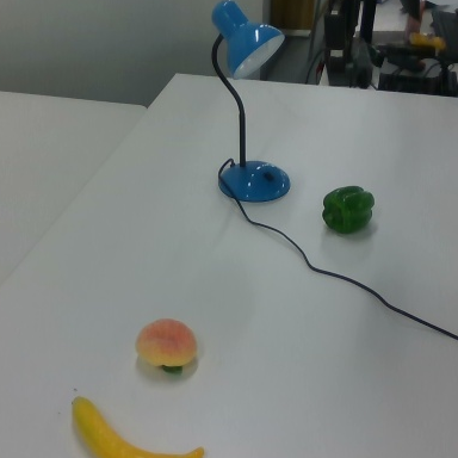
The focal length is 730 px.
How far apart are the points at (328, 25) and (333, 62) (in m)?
0.07
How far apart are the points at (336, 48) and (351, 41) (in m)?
0.06
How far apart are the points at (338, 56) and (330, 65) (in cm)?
2.0
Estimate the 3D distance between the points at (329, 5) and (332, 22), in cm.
4.5
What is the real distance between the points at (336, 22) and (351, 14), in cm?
4.2
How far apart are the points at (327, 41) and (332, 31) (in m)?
0.02
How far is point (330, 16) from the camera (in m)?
0.95
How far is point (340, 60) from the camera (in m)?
1.02
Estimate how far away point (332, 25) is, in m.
0.97
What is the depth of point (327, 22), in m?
0.96
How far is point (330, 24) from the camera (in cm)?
96.5
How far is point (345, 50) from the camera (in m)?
1.02
